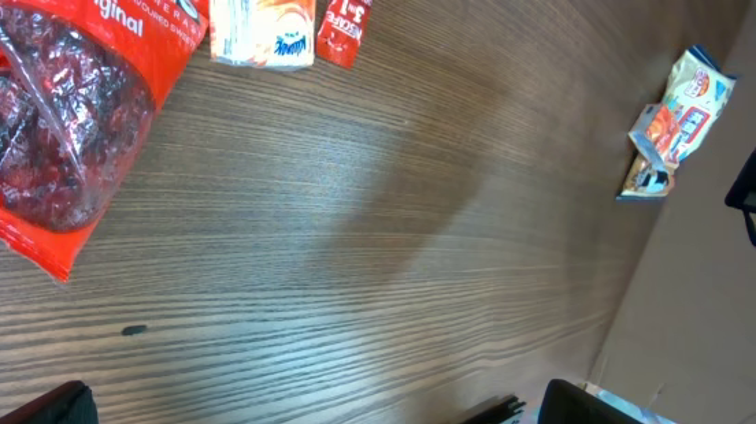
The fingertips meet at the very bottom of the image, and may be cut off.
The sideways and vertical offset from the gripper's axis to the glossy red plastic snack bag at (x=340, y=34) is 1.3 cm right and 7.0 cm up.
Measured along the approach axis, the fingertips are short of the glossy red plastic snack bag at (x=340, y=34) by 21.8 cm.
